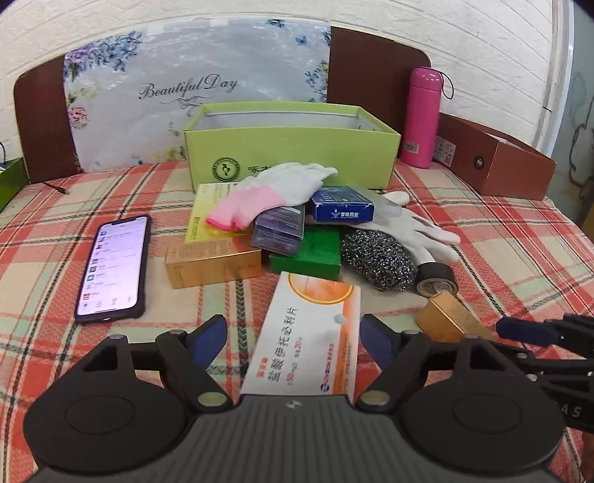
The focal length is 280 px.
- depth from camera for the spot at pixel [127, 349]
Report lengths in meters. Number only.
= 0.077
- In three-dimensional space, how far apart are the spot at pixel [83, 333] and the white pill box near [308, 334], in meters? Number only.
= 0.188
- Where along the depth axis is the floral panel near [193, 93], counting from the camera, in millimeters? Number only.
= 389
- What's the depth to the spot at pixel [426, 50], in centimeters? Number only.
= 40.2
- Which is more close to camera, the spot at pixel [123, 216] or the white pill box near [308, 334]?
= white pill box near [308, 334]
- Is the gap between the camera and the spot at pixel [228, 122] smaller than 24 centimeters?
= no
